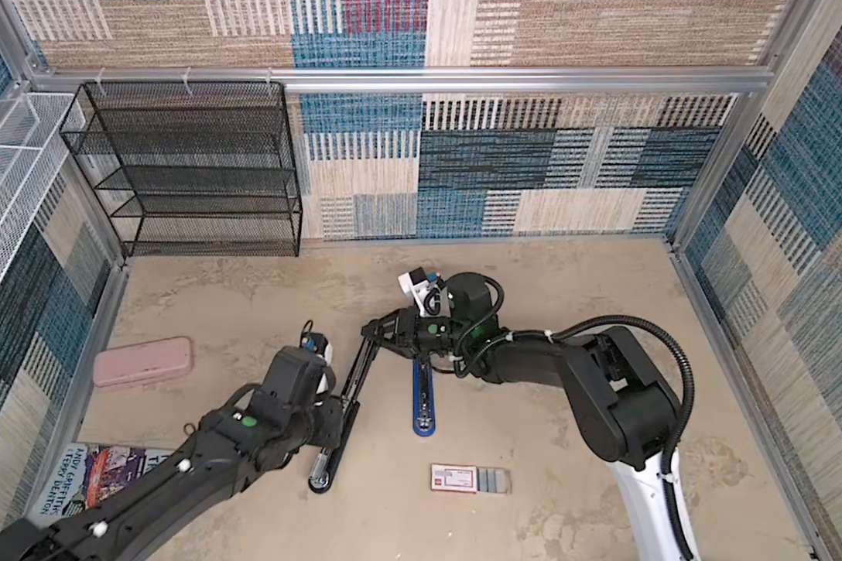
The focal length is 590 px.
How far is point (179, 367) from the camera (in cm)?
103.0
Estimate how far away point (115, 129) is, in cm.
104.7
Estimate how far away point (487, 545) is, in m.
0.859
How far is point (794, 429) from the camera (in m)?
0.961
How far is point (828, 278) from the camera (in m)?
0.878
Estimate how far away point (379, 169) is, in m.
1.146
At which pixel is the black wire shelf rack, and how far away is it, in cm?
(184, 169), 113.5 cm
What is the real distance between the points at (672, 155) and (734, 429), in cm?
52.4
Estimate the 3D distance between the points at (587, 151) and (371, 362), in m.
0.591
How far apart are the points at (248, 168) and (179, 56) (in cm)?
24.2
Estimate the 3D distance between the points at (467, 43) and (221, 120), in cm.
44.3
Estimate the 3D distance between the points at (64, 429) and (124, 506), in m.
0.624
